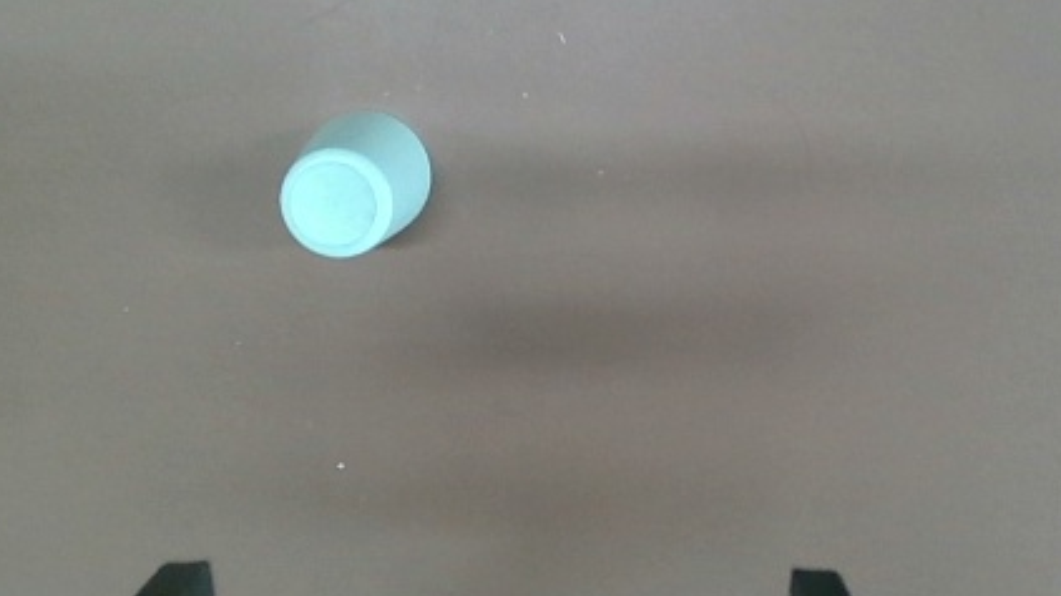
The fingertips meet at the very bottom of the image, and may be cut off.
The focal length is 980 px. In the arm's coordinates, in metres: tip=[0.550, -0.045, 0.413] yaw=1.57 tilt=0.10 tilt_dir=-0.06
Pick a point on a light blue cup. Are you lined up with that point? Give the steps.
Light blue cup: at (355, 189)
Where the gripper would land: (555, 189)
Gap right in the picture ≈ -0.097 m
Gap up in the picture ≈ 0.015 m
Picture right, in the arm's axes = (cos(yaw), sin(yaw)) = (cos(1.57), sin(1.57)) = (0.001, 1.000)
Picture up, in the arm's axes = (-sin(yaw), cos(yaw)) = (-1.000, 0.001)
Move = gap right * picture right + gap up * picture up = -0.097 * (0.001, 1.000) + 0.015 * (-1.000, 0.001) = (-0.015, -0.097) m
Goal = tip + move = (0.550, -0.045) + (-0.015, -0.097) = (0.535, -0.142) m
Distance to move = sqrt((-0.015)^2 + (-0.097)^2) = 0.098 m
Lined up (within 0.02 m)? 0.098 >= 0.02, so no
